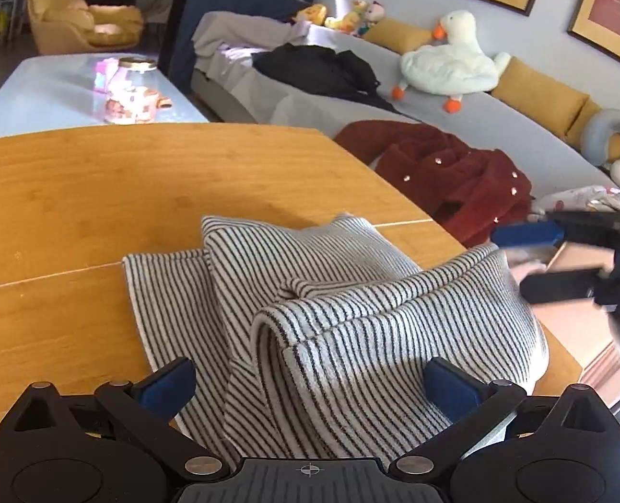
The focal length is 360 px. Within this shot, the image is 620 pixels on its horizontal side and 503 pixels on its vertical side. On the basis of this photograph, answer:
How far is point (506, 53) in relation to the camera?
132.2 centimetres

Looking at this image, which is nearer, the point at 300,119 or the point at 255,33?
the point at 300,119

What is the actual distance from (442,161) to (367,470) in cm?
90.4

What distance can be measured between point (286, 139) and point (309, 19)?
2.30 m

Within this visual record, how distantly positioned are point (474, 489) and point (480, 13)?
2.04 m

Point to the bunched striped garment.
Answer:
(332,313)

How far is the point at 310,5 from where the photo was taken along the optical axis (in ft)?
7.60

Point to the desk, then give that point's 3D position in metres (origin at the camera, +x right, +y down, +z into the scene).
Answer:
(67, 197), at (-0.203, -0.050, 0.249)

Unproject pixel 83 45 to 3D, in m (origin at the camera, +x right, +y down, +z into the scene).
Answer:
(-1.384, -1.325, 1.614)

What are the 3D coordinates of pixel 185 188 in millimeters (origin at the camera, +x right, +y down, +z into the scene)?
(-114, -59, 315)

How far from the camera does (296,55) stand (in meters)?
1.44

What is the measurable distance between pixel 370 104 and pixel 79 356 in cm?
149.7

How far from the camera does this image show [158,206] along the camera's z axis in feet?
0.92

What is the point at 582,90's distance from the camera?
42.62 inches

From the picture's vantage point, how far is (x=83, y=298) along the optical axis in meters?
0.18

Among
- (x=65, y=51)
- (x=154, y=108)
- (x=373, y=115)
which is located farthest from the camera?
(x=65, y=51)

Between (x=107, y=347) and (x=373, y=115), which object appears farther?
(x=373, y=115)

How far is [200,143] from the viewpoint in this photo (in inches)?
15.85

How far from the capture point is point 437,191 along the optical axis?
793 millimetres
